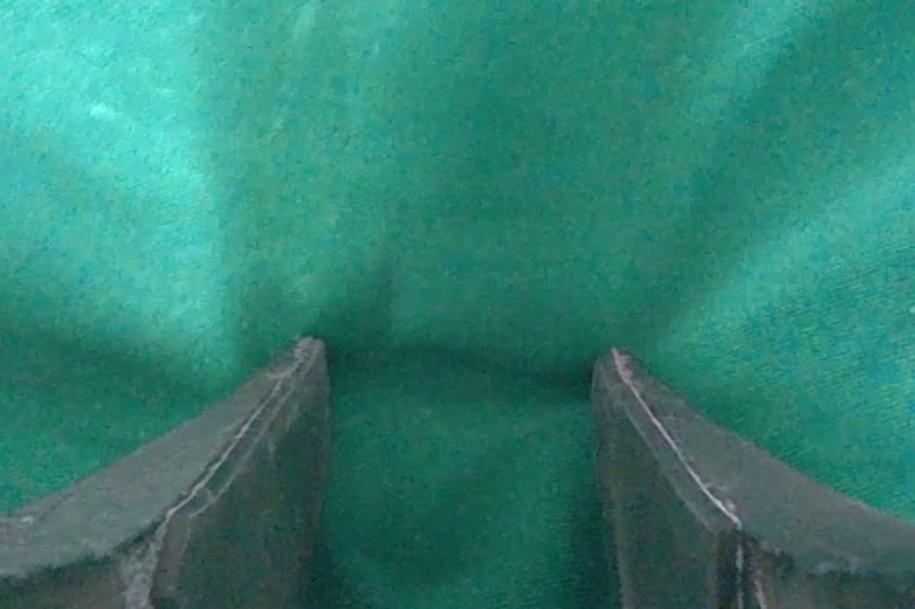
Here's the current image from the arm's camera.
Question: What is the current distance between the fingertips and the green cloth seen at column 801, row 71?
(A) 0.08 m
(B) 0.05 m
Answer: A

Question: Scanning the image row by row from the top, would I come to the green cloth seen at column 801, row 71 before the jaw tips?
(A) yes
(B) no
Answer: A

